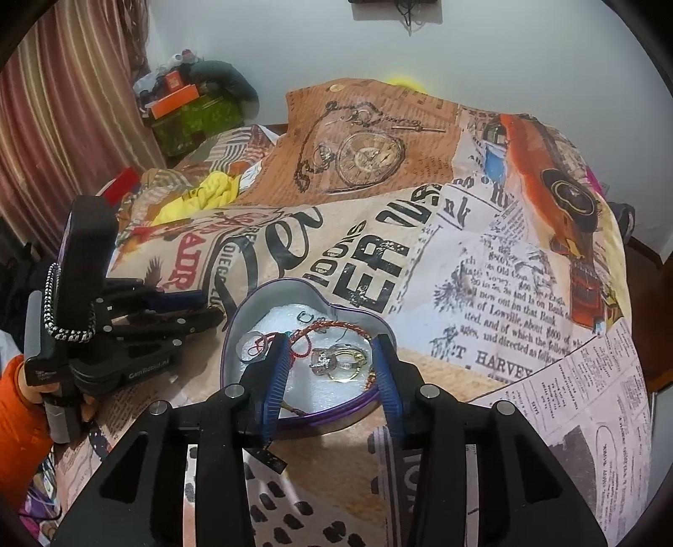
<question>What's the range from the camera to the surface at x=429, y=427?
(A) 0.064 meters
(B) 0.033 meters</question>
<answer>(A) 0.064 meters</answer>
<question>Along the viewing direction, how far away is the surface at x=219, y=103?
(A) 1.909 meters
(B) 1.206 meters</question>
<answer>(B) 1.206 meters</answer>
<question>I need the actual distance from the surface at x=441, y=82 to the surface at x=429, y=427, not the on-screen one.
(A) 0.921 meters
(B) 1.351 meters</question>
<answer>(B) 1.351 meters</answer>
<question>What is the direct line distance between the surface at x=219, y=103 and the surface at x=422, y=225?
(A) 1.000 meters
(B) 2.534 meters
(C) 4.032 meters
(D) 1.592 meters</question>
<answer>(D) 1.592 meters</answer>
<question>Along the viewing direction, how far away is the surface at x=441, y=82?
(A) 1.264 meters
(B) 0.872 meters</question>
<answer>(B) 0.872 meters</answer>
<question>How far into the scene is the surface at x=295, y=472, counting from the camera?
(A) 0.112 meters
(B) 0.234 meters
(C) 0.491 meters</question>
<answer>(A) 0.112 meters</answer>
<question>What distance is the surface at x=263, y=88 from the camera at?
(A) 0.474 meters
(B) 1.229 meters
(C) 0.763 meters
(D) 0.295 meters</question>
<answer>(B) 1.229 meters</answer>
